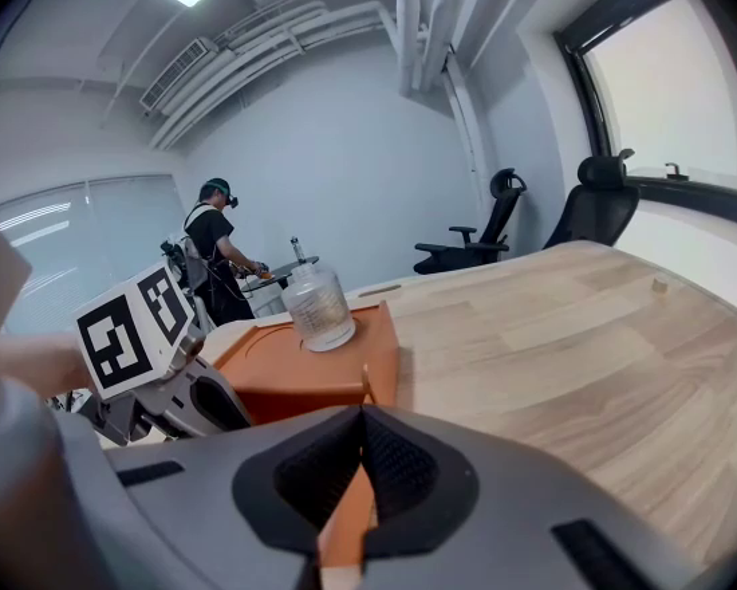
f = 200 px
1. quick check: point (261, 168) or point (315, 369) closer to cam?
point (315, 369)
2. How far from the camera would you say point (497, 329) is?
0.9 feet
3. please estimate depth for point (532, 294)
1.0 feet
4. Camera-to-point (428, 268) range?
4.8 feet
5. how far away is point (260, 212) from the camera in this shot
6.5 feet
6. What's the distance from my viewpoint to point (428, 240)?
6.3 feet
